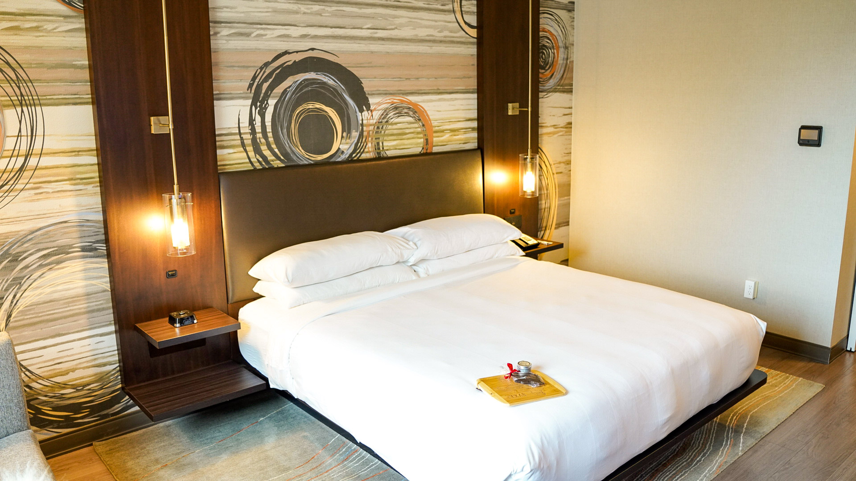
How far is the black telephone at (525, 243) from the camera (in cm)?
403.5
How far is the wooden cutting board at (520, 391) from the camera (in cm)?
210.5
